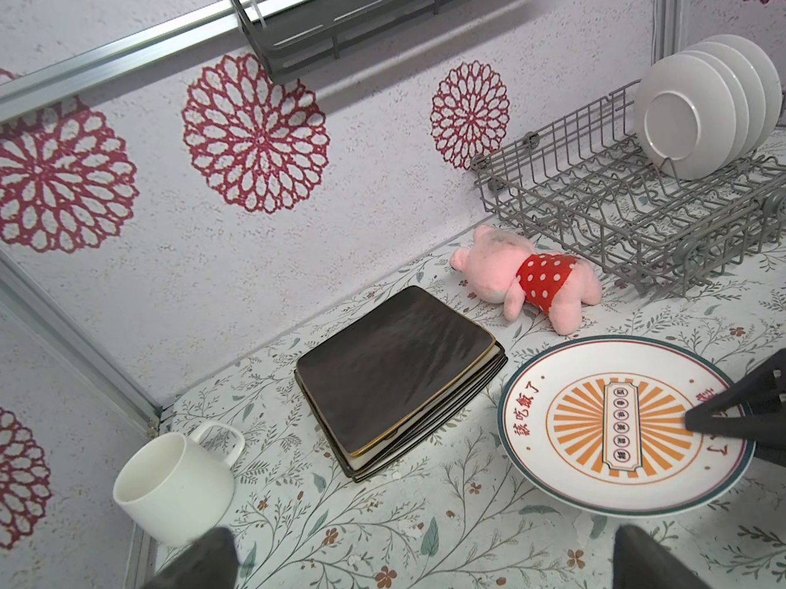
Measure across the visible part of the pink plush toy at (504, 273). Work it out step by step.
Physical span ≈ 19.3 cm
Endpoints: (453, 254), (581, 303)
Span in the image = √((581 − 453)² + (303 − 254)²) = 137 px
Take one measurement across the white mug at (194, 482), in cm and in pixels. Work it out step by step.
Physical span ≈ 11.3 cm
Endpoints: (148, 442), (225, 510)
Span in the image = √((225 − 148)² + (510 − 442)²) = 103 px
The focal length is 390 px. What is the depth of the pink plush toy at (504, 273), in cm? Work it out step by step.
Distance from the camera = focal length × physical span / span in the image = 390 × 19.3 / 137 = 54.9 cm
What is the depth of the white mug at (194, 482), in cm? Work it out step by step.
Distance from the camera = focal length × physical span / span in the image = 390 × 11.3 / 103 = 42.8 cm
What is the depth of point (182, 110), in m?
0.550
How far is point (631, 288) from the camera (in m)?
0.519
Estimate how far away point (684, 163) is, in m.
0.642
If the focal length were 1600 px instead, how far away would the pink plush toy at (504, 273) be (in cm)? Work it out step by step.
Distance from the camera = focal length × physical span / span in the image = 1600 × 19.3 / 137 = 225.4 cm
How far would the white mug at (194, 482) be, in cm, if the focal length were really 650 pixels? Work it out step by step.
Distance from the camera = focal length × physical span / span in the image = 650 × 11.3 / 103 = 71.3 cm
